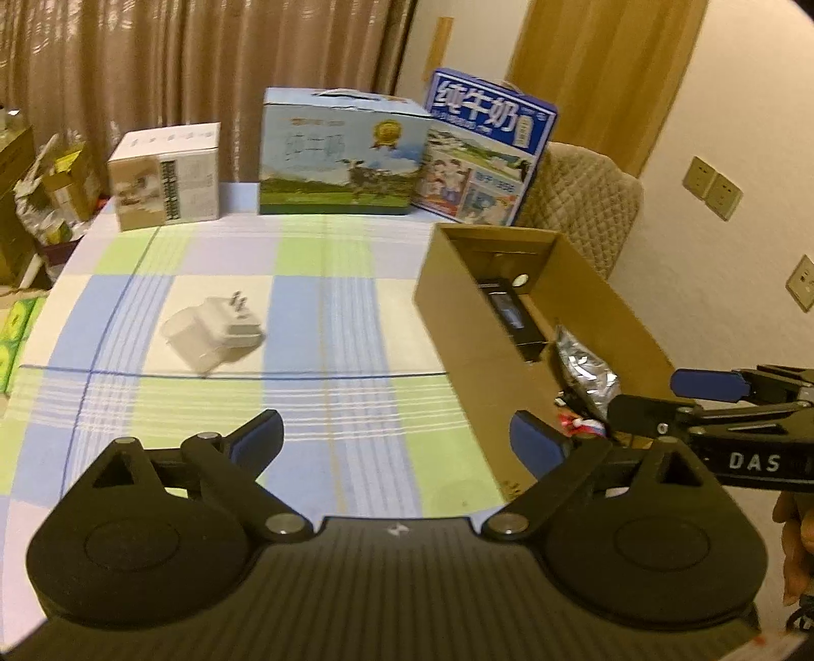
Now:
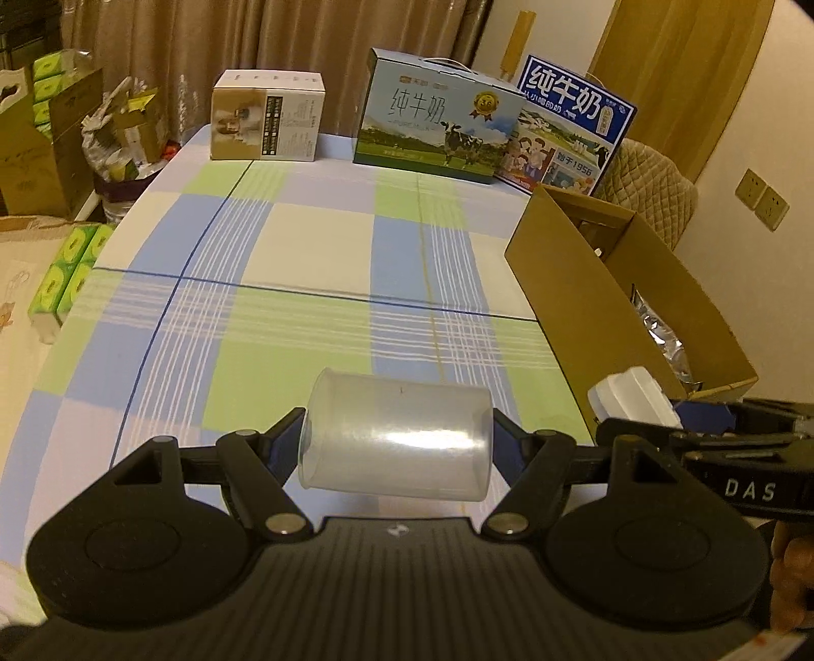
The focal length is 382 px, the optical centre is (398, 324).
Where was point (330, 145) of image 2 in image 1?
[237, 197]
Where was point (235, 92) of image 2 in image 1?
[129, 163]
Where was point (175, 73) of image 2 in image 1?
[105, 121]
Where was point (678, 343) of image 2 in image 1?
[611, 377]
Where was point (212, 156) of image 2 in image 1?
[121, 227]
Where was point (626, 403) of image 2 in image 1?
hidden
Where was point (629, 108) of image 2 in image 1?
[548, 114]
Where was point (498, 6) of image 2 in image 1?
[420, 14]
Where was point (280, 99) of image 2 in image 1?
[173, 163]
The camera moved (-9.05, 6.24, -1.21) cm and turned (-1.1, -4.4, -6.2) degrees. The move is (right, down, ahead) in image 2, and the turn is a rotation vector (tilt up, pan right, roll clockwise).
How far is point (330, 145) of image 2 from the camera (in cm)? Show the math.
In image 1: (237, 197)
Lens distortion: too large to triangulate
Estimated depth ≈ 65.5 cm
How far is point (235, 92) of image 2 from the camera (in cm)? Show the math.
In image 1: (129, 163)
Lens distortion: too large to triangulate
Estimated depth ≈ 46.3 cm
